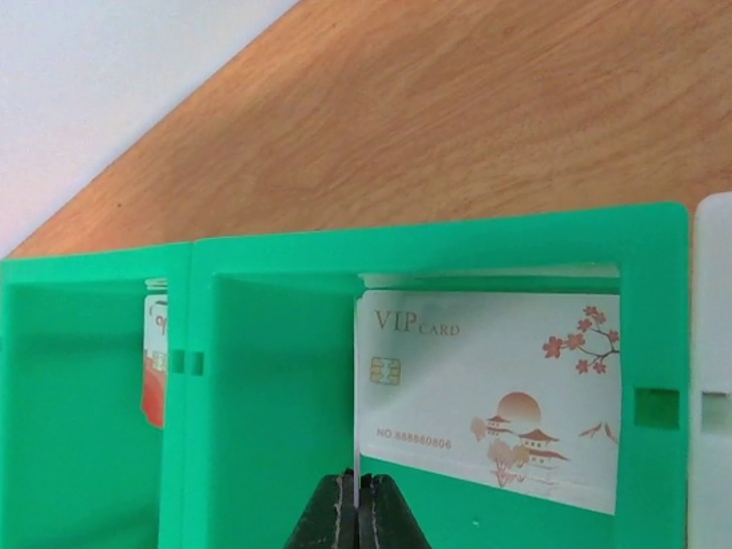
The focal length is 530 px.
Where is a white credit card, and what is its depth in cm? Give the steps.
Pixel: (492, 389)
Opposite edges: (486, 484), (489, 293)
Span in pixels = sqrt((489 - 486)**2 + (484 - 293)**2) = 191 px
Actual span ~ 5.9 cm
Distance from the camera = focal length * actual span / span in pixels = 530 * 5.9 / 191 = 16.4 cm
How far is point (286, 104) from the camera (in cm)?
23.4
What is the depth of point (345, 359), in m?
0.196
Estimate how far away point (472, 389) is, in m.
0.165
